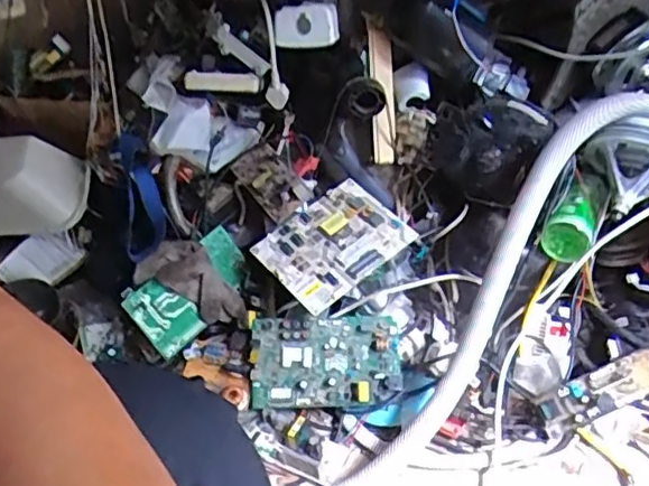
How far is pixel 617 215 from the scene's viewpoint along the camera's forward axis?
2.979 feet

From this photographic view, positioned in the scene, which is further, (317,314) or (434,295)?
(434,295)

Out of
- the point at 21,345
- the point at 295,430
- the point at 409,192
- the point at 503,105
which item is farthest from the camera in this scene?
the point at 409,192

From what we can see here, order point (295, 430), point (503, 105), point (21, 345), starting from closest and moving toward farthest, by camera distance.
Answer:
point (21, 345) < point (295, 430) < point (503, 105)

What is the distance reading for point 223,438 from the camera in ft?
1.179

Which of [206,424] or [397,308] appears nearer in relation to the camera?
[206,424]

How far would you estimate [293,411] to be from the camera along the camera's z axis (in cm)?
93.2

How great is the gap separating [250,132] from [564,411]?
2.036ft

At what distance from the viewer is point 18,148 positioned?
3.081 feet

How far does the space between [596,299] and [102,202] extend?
0.789m

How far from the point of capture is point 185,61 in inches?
38.47

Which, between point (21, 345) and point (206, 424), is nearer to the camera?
point (21, 345)

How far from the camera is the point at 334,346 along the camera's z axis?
942mm

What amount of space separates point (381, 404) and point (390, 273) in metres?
0.197

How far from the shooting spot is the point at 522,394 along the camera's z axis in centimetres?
94.9

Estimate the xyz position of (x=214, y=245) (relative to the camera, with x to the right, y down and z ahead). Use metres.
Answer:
(-0.171, 0.004, 1.022)

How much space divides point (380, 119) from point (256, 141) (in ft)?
0.663

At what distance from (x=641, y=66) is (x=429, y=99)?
30.7 cm

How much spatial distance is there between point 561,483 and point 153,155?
729 millimetres

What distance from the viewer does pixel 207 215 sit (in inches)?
39.95

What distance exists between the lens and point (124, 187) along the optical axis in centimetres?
94.8

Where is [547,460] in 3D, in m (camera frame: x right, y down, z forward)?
(0.304, 0.298, 0.889)

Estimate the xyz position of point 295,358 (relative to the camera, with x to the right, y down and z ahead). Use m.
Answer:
(-0.042, 0.166, 0.941)
